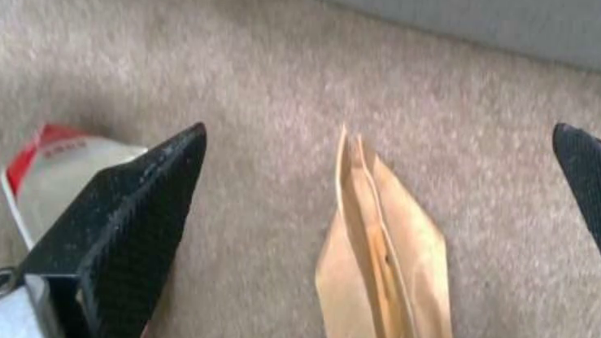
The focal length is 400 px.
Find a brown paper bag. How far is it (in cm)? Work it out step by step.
Location: (382, 284)
Edges: (316, 270), (445, 254)
Apparent size = sqrt((445 - 316)^2 + (270 - 254)^2) = 130 px
Real size ≈ 9.9 cm
Distance from the camera = focal length * real size / apparent size = 400 * 9.9 / 130 = 30.5 cm
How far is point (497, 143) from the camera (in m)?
0.327
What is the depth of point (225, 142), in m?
0.335
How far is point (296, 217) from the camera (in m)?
0.320
